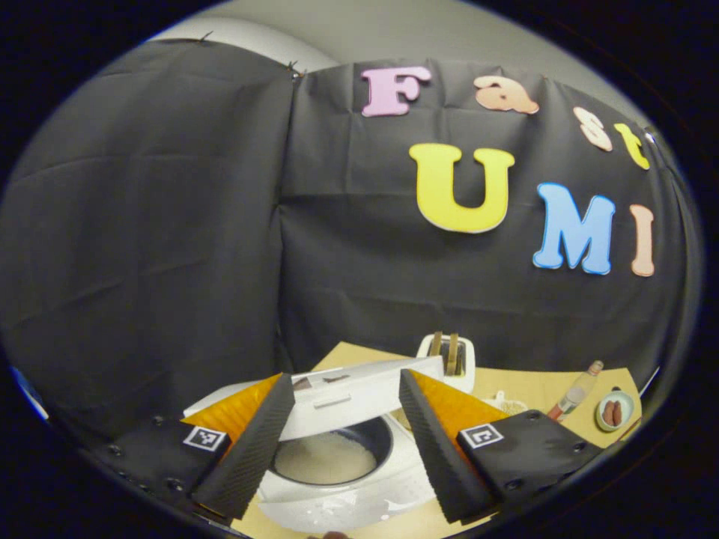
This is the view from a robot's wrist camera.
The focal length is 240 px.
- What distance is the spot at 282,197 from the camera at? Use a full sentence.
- The range from the camera to the spot at 282,197 is 91.3 centimeters.
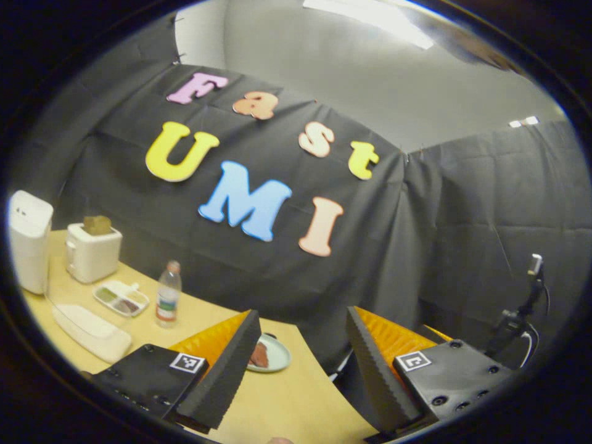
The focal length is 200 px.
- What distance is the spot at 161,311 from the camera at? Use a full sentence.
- The range from the camera to the spot at 161,311 is 33.9 centimeters.
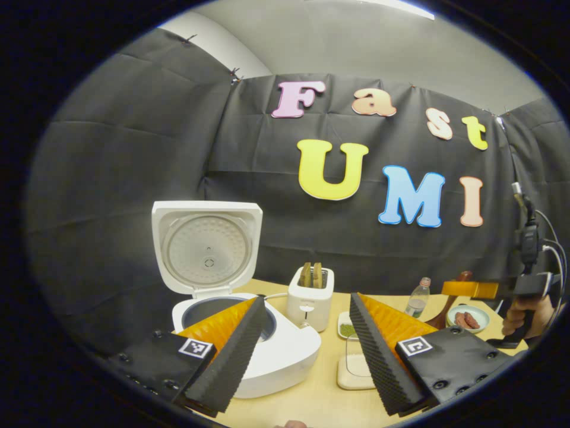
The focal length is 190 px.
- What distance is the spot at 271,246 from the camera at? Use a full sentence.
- The range from the camera to the spot at 271,246 is 98.3 centimeters.
